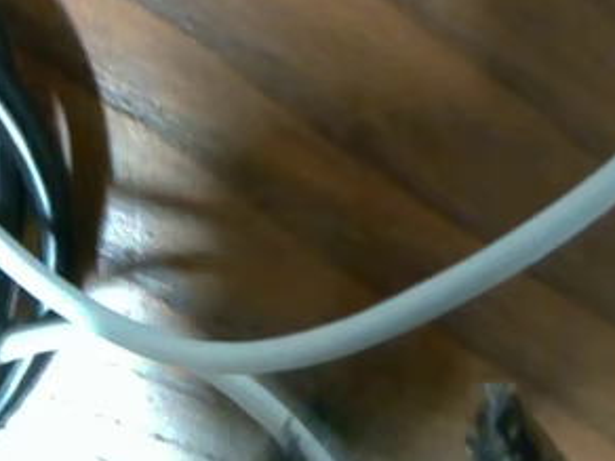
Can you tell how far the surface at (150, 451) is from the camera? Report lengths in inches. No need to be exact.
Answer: 4 inches.
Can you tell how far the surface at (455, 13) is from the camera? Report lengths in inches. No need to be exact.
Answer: 3 inches.
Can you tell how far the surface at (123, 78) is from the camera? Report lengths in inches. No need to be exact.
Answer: 3 inches.
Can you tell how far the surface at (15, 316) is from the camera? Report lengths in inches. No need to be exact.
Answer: 4 inches.
